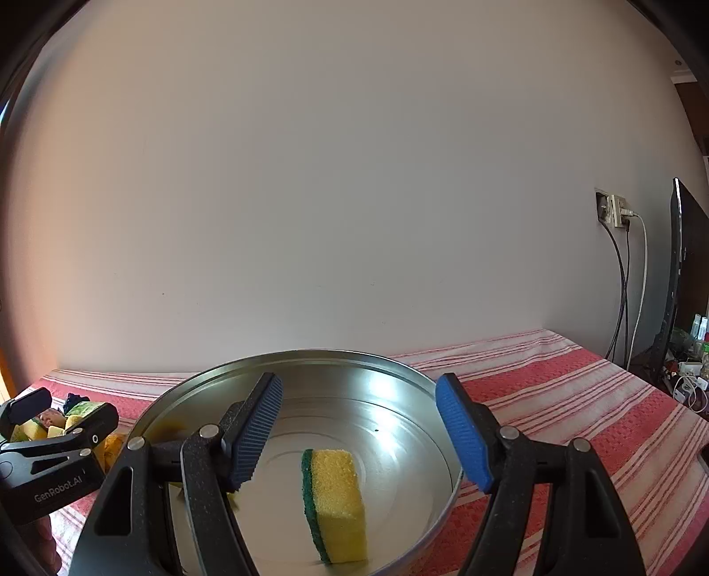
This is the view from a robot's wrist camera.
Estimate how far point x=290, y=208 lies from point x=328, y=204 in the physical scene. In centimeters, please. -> 5.2
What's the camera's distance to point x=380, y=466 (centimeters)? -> 20.2
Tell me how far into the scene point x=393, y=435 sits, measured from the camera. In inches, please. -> 9.1
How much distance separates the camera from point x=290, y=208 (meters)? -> 0.350
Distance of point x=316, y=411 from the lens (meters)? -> 0.282
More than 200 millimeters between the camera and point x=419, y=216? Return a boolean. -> True
